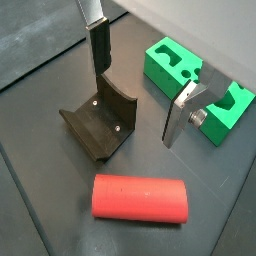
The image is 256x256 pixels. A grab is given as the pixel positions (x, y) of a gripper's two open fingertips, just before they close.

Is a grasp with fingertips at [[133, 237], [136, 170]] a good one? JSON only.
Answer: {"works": true}

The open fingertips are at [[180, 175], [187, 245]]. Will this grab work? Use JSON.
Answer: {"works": false, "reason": "off_balance"}

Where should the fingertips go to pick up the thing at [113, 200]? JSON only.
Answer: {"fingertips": [[138, 174], [138, 231]]}

